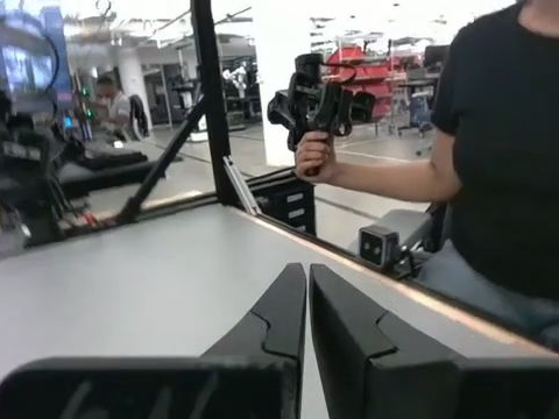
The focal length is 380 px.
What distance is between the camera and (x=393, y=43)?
4.107 m

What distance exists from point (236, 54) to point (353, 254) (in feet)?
14.441

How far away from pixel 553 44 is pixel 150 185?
0.656 metres

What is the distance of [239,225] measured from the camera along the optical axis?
69.6 centimetres

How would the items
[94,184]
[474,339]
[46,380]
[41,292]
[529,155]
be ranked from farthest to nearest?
[94,184] → [41,292] → [529,155] → [474,339] → [46,380]

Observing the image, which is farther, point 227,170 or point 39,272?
point 227,170

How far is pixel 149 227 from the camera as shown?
719mm

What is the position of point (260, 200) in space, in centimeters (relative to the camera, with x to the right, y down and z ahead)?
(-4.6, -2.0, 87.9)

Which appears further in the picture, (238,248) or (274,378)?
(238,248)

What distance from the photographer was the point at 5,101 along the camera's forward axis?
19.94 inches

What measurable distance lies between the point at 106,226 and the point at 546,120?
704mm

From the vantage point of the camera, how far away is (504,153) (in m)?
0.458

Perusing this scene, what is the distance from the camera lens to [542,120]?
0.423 meters

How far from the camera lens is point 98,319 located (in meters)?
0.437

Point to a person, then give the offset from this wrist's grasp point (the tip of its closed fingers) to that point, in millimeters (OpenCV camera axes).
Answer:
(526,151), offset (278, -87, 329)

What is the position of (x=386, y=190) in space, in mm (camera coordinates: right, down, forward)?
(176, -32, 630)

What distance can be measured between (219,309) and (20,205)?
43.4cm

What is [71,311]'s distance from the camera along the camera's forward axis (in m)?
0.457
